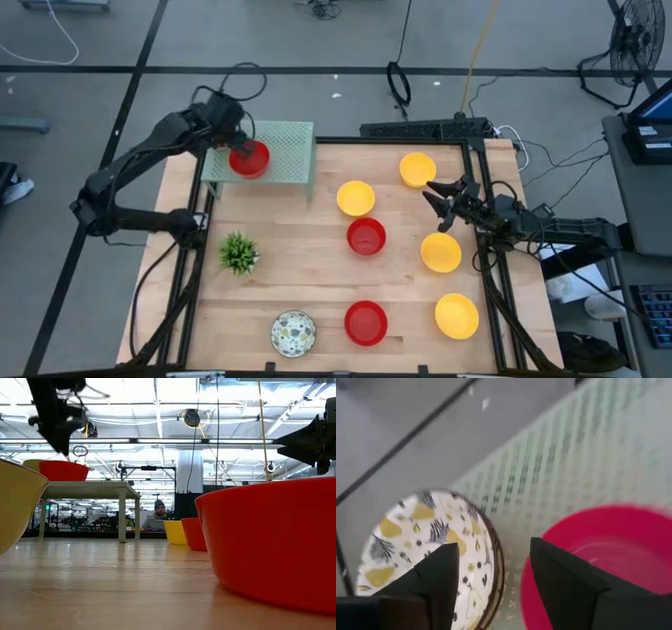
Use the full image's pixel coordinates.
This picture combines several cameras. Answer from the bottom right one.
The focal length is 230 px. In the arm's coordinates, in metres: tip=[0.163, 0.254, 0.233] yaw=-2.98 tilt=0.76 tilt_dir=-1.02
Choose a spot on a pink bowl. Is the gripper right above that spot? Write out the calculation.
Pink bowl: pixel (609, 552)
Going straight down, the gripper lands at: (523, 564)
Error right in the image ≈ 0.068 m
Error up in the image ≈ 0.005 m
Image right, in the arm's axes = (cos(yaw), sin(yaw)) = (cos(-2.98), sin(-2.98)) = (-0.987, -0.161)
Image up, in the arm's axes = (-sin(yaw), cos(yaw)) = (0.161, -0.987)
Move = error right × image right + error up × image up = 0.068 × (-0.987, -0.161) + 0.005 × (0.161, -0.987) = (-0.066, -0.016) m
New position = tip + move = (0.163, 0.254) + (-0.066, -0.016) = (0.097, 0.238) m
Distance to move = √((-0.066)² + (-0.016)²) = 0.068 m
Lined up (within 0.02 m)? 0.068 ≥ 0.02, so no
